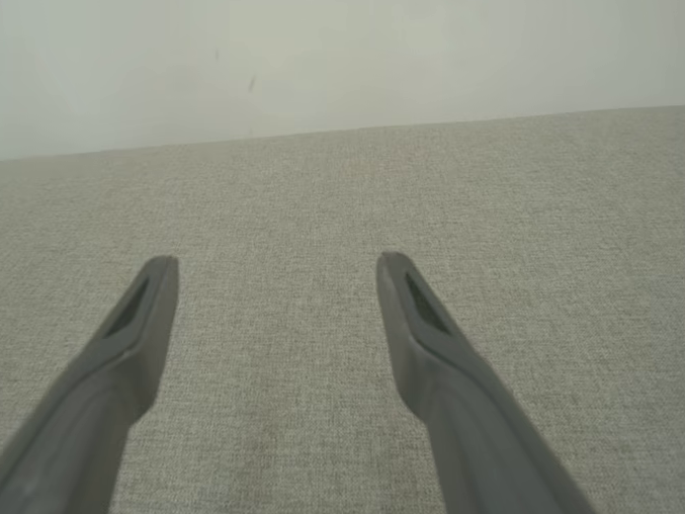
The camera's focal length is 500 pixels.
depth diff the spot at (210, 41) - the spot at (284, 340): 12 inches
estimated depth of the spot at (436, 160): 14 inches
d(the spot at (210, 381), the spot at (436, 160)): 9 inches
the spot at (397, 150) distance to camera: 14 inches
lens-to-spot at (646, 52) distance: 20 inches
